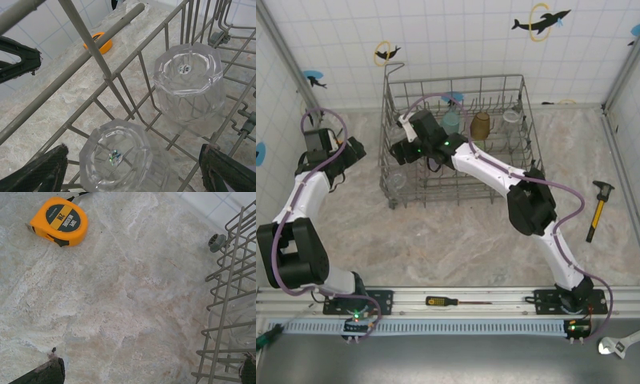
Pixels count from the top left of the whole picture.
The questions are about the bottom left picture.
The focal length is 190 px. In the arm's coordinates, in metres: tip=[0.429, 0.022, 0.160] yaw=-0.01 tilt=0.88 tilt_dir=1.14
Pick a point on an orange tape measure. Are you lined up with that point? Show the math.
Orange tape measure: pixel (59, 221)
Spot straight below the gripper: (98, 364)
Offset right in the picture ≈ -0.066 m
Offset up in the picture ≈ 0.172 m
Picture right, in the arm's axes = (cos(yaw), sin(yaw)) = (cos(-0.01), sin(-0.01)) = (1.000, -0.010)
Picture up, in the arm's axes = (-sin(yaw), cos(yaw)) = (0.010, 1.000)
Move = offset right * picture right + offset up * picture up = -0.066 * (1.000, -0.010) + 0.172 * (0.010, 1.000) = (-0.064, 0.173) m
Target = tip + move = (0.429, 0.022) + (-0.064, 0.173) = (0.365, 0.195) m
Distance to move = sqrt((-0.064)^2 + 0.173^2) = 0.184 m
Lined up (within 0.02 m)? 0.184 >= 0.02, so no
